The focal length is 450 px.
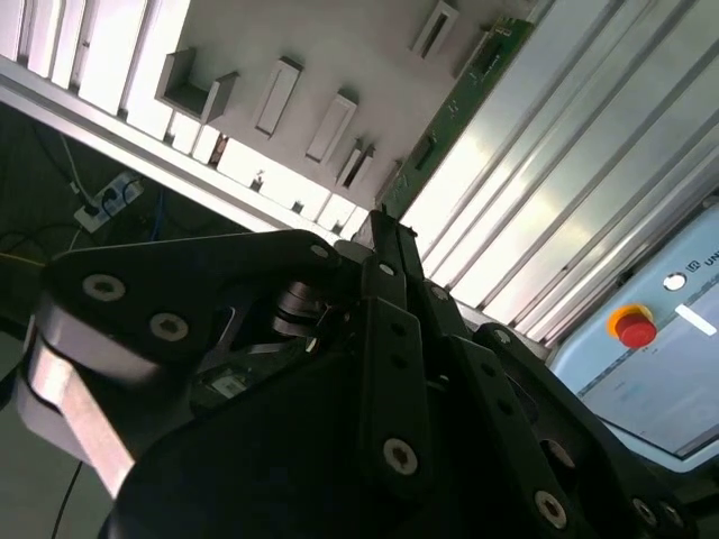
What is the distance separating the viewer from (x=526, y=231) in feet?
1.274

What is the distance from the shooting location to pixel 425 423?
74 mm

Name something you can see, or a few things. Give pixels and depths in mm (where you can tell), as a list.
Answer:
- red stop button (636,328): 370 mm
- holder (337,45): 315 mm
- ram (472,94)

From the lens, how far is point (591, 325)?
39.9 centimetres

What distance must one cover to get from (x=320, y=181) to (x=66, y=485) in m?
1.526

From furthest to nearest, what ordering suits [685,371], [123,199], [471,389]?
[123,199] → [685,371] → [471,389]

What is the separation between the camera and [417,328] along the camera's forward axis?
10.0cm

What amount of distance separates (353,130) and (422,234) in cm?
11.1

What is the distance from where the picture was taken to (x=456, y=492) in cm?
7.3

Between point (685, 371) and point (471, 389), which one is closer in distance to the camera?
point (471, 389)

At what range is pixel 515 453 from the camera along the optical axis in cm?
7.4

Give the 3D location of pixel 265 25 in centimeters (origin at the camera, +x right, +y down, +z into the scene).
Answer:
(-6.5, -17.0, 31.1)

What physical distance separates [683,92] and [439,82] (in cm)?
18.0

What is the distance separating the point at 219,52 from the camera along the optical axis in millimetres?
323

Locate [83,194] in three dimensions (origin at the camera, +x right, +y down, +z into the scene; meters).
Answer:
(-0.806, -0.210, 1.296)

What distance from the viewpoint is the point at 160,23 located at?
32.2cm

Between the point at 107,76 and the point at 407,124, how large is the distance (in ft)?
0.776

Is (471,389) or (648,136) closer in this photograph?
(471,389)
